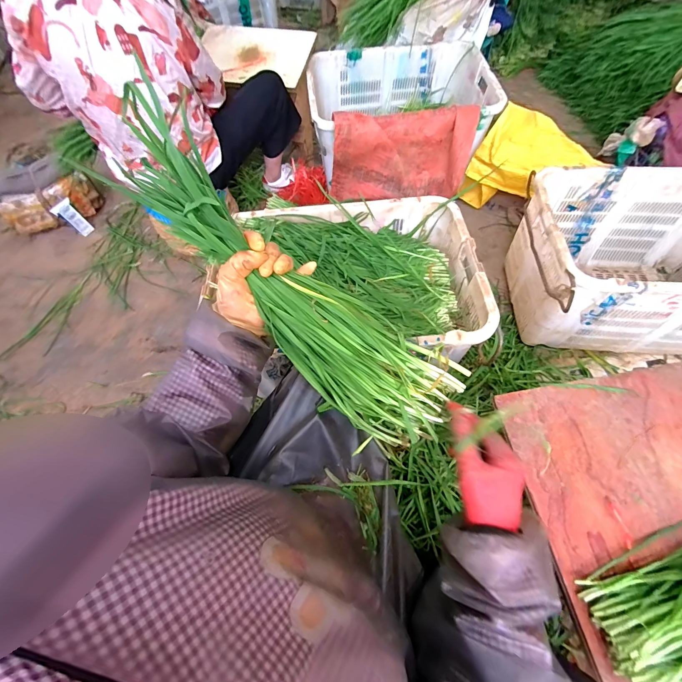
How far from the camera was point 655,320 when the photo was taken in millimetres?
855

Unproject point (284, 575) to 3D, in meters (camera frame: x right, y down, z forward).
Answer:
(-0.045, 0.187, 0.249)

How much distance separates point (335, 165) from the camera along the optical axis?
46.02 inches

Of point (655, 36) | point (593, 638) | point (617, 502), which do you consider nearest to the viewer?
point (593, 638)

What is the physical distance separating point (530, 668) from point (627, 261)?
58.29 inches

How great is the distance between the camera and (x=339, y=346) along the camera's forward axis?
1.340 feet

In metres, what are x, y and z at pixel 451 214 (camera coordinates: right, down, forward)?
(0.307, -0.353, 0.872)

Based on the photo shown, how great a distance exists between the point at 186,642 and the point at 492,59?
8.665ft

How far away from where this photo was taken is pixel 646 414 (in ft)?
1.876

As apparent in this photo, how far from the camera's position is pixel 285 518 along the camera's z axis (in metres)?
0.321

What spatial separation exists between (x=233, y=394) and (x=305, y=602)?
0.791 ft

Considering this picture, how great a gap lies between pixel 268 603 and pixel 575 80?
241.8 centimetres

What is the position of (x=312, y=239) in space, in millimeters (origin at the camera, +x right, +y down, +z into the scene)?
(-74, -264, 816)

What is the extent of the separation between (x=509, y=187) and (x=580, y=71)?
91.5 centimetres

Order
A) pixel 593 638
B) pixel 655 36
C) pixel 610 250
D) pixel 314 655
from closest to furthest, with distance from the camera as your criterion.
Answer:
pixel 314 655, pixel 593 638, pixel 610 250, pixel 655 36

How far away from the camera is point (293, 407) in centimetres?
47.0

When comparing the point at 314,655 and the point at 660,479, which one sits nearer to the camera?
the point at 314,655

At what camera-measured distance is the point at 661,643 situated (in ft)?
1.294

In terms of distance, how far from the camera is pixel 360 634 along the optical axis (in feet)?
0.850

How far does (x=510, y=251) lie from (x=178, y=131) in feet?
3.681

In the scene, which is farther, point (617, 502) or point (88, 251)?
point (88, 251)

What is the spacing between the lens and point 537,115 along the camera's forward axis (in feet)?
4.041

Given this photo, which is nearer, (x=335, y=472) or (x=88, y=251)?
(x=335, y=472)
